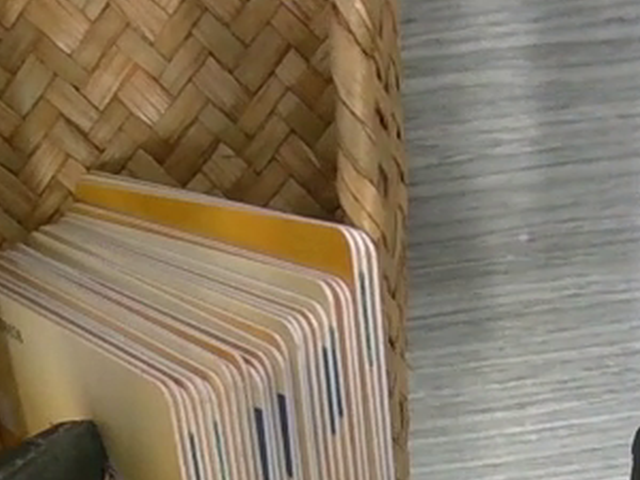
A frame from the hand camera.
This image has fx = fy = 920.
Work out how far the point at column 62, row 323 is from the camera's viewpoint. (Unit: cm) 15.2 cm
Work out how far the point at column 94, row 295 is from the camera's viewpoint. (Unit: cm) 15.4 cm
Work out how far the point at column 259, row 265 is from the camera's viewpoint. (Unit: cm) 13.2 cm
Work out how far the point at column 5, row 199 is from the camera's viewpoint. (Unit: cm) 18.4 cm
